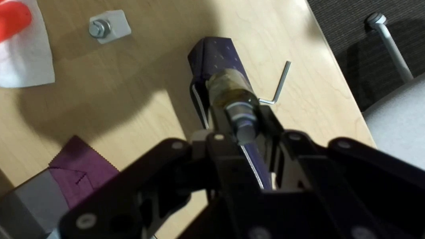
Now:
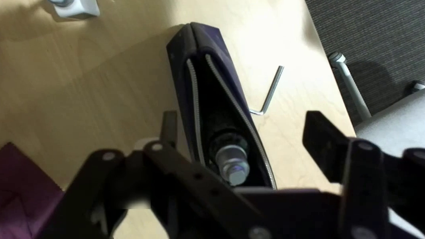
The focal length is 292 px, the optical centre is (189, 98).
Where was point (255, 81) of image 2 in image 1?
[267, 75]
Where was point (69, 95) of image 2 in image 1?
[115, 97]
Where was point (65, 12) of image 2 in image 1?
[104, 41]
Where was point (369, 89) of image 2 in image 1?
[414, 49]
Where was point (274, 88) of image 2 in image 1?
[283, 81]
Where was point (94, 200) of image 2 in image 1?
on the gripper
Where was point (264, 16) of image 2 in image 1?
[270, 20]
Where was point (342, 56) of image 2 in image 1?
[382, 17]
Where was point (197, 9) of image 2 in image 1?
[212, 19]
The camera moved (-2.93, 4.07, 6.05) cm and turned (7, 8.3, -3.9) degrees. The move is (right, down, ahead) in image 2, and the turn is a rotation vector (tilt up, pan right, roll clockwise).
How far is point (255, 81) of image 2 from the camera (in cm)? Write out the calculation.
Match in image 1: (267, 75)
Lens distortion: small
With the camera's turn undone = (267, 75) rotated by (-7, -8.3, 3.9) degrees = (223, 115)
Parallax in y = 115 − 81 = 34 px
Pixels from centre = 115 − 98 = 17 px
Depth = (focal length × move down − pixels from centre × move ahead) / parallax = (292 × 4.07 − 17 × 6.05) / 34 = (1188.44 − 102.85) / 34 = 1085.59 / 34 = 31.9 cm
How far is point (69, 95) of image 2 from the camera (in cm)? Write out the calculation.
Match in image 1: (115, 97)
Lens distortion: small
With the camera's turn undone = (115, 97) rotated by (-7, -8.3, 3.9) degrees = (66, 127)
Parallax in y = 127 − 95 = 32 px
Pixels from centre = 127 − 98 = 29 px
Depth = (focal length × move down − pixels from centre × move ahead) / parallax = (292 × 4.07 − 29 × 6.05) / 32 = (1188.44 − 175.45) / 32 = 1012.99 / 32 = 31.7 cm
